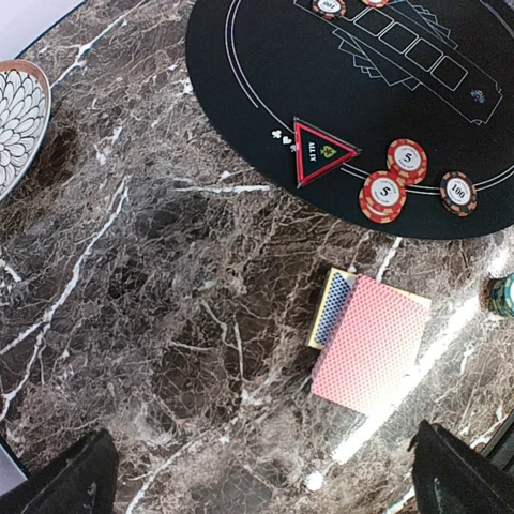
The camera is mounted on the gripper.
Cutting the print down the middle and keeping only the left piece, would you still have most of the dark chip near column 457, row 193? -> No.
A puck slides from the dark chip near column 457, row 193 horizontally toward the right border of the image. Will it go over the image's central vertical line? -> No.
